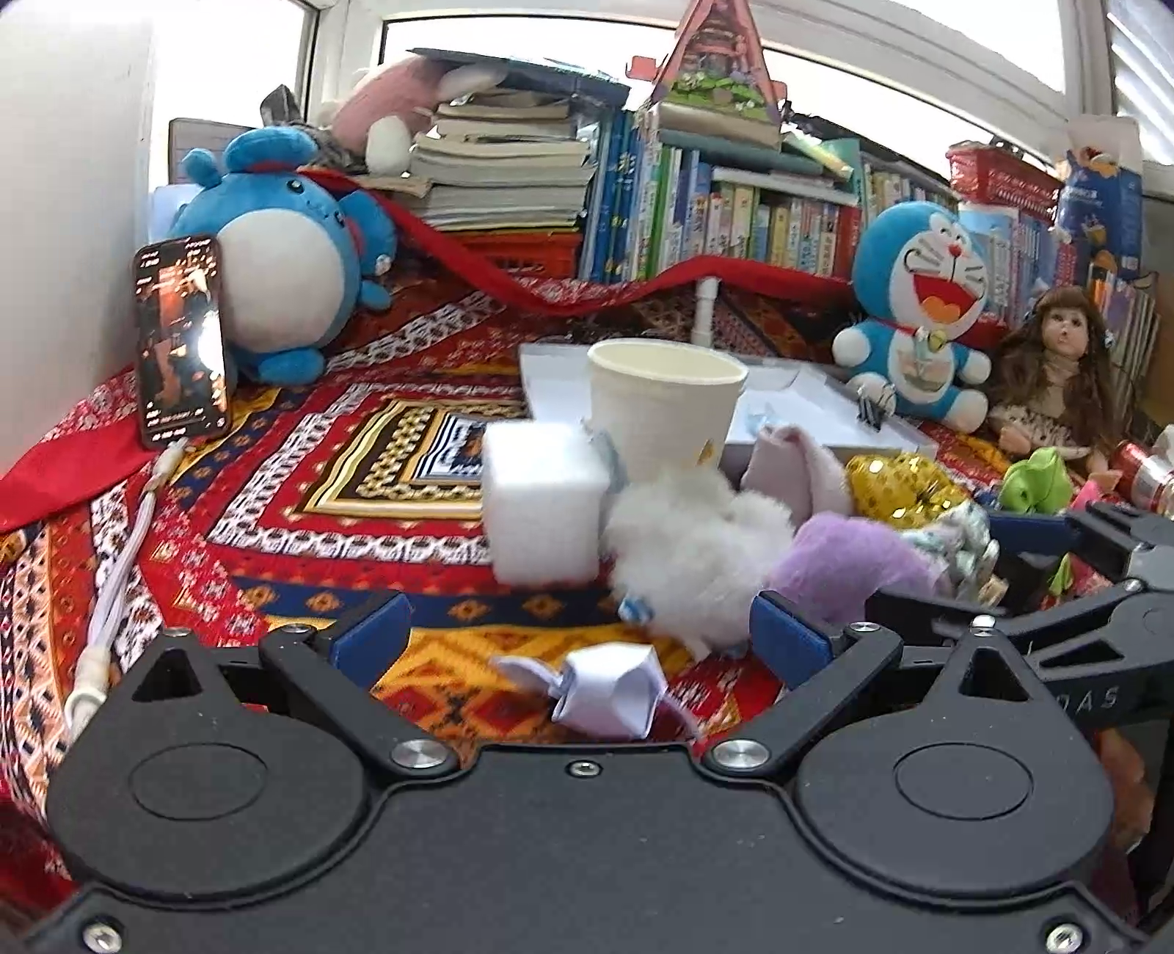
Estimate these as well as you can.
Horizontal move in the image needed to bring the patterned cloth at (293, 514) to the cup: right.
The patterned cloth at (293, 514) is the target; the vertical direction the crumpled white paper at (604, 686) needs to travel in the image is up.
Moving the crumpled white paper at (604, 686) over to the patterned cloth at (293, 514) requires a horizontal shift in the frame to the left.
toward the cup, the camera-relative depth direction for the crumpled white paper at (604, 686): farther
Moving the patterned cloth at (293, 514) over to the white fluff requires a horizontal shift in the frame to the right.
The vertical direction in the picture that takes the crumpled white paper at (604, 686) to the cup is up.
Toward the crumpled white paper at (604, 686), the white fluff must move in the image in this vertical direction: down.
